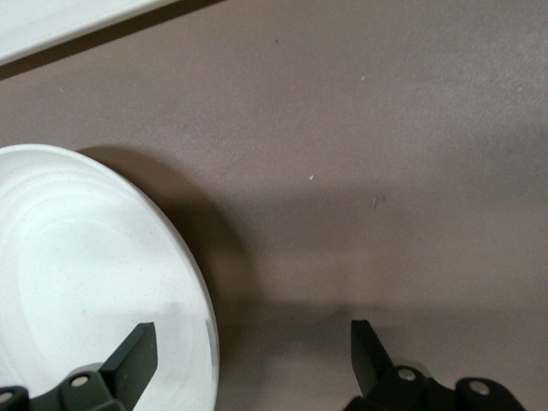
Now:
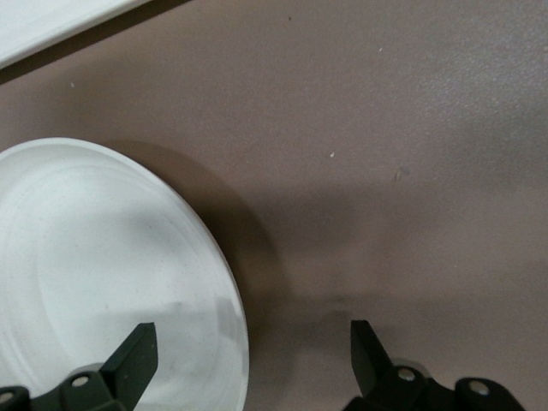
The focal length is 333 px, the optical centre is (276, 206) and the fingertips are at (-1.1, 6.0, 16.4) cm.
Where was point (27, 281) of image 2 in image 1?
[7, 281]
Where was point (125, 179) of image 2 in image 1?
[107, 187]
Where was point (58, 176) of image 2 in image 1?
[42, 180]
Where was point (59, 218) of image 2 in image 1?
[41, 221]
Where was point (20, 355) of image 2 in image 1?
out of view
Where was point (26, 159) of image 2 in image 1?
[9, 162]
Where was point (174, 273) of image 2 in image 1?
[152, 282]
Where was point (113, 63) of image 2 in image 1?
[101, 72]
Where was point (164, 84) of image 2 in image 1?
[151, 96]
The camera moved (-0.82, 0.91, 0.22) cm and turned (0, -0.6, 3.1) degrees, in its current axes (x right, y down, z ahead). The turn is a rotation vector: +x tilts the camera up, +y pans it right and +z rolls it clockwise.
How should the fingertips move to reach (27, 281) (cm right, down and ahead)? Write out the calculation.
Same point in image 1: (7, 281)
Lens distortion: small
With the camera's turn undone = (7, 281) rotated by (0, 0.6, -3.1) degrees = (17, 295)
Parallax in y = 295 − 281 = 14 px
Pixels from centre = 295 − 206 = 89 px
Depth = (focal length × move down − pixels from centre × move ahead) ÷ parallax = (333 × 0.91 − 89 × 0.22) ÷ 14 = (303.03 − 19.58) ÷ 14 = 283.45 ÷ 14 = 20.2 cm
Right of the camera ≈ -15.3 cm
Down from the camera ≈ 4.6 cm
From the fingertips = (right, down, depth) − fingertips = (-15.3, 4.6, 20.2) − (-1.1, 6.0, 16.4) = (-14.2, -1.4, 3.8) cm
Between the fingers? no
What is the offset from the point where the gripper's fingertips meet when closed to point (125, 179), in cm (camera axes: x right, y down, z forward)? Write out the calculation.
Same point in image 1: (107, 187)
Lens distortion: small
With the camera's turn undone = (107, 187) rotated by (0, 0.6, -3.1) degrees = (111, 196)
Parallax in y = 196 − 179 = 17 px
Pixels from centre = 196 − 206 = -10 px
Depth = (focal length × move down − pixels from centre × move ahead) ÷ parallax = (333 × 0.91 − (-10) × 0.22) ÷ 17 = (303.03 − (-2.2)) ÷ 17 = 305.23 ÷ 17 = 18.0 cm
Right of the camera = (x − centre x) × depth ÷ focal length = (125 − 276) × 18.0 ÷ 333 = -8.2 cm
Down from the camera = (y − centre y) × depth ÷ focal length = (179 − 206) × 18.0 ÷ 333 = -1.5 cm
From the fingertips = (right, down, depth) − fingertips = (-8.2, -1.5, 18.0) − (-1.1, 6.0, 16.4) = (-7.1, -7.5, 1.6) cm
Between the fingers? no
